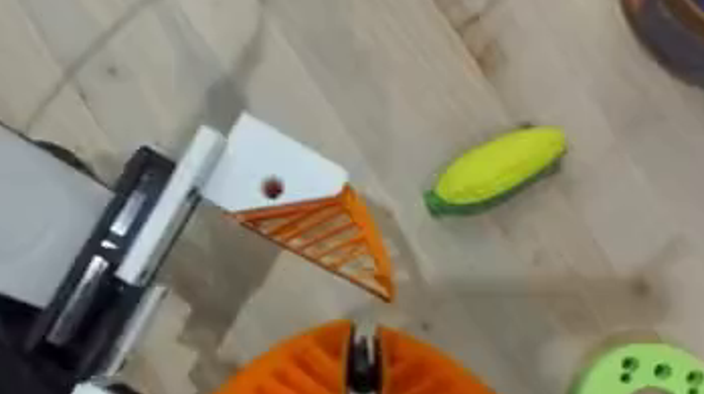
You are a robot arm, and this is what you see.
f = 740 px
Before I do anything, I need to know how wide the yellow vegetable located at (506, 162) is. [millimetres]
roughly 34 millimetres
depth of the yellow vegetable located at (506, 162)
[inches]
roughly 17 inches
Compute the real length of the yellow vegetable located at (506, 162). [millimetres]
roughly 93 millimetres
